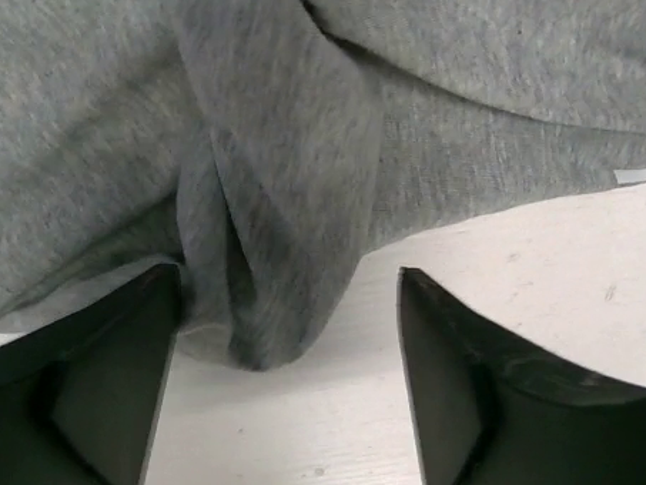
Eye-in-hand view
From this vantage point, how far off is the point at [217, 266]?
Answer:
15.4 cm from the camera.
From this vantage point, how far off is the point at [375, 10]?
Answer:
13.1 cm from the camera.
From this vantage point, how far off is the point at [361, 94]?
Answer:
13.6 cm from the camera.
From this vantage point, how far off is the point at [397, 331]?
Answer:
21.8 cm from the camera.
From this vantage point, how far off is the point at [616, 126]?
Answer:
16.8 cm from the camera.
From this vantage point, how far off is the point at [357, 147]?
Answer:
13.8 cm from the camera.
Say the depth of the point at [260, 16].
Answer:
Its depth is about 12.1 cm.
